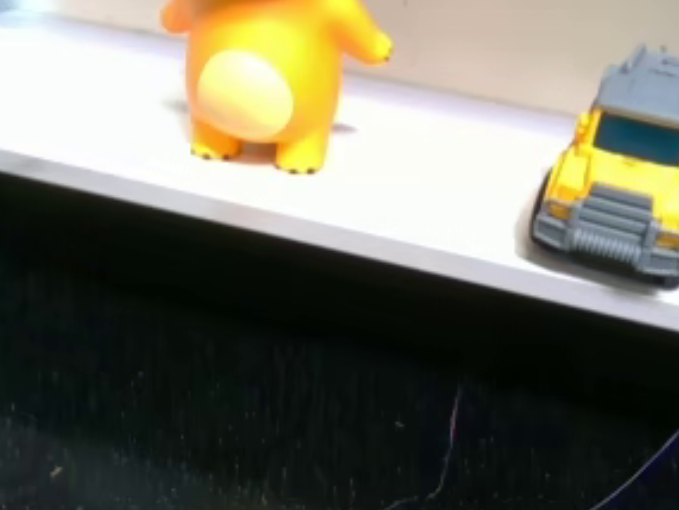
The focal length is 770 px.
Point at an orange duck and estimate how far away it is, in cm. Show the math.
Location: (258, 34)
Edge pixels: (189, 44), (391, 44)
Size in the image = 391 - 189 = 202 px
Actual size: about 8.4 cm
Distance from the camera = focal length * actual size / size in the image = 770 * 8.4 / 202 = 32.0 cm
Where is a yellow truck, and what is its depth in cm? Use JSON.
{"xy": [632, 163], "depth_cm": 27.9}
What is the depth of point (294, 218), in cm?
31.0
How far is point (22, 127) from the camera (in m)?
0.353
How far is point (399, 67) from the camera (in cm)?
46.3
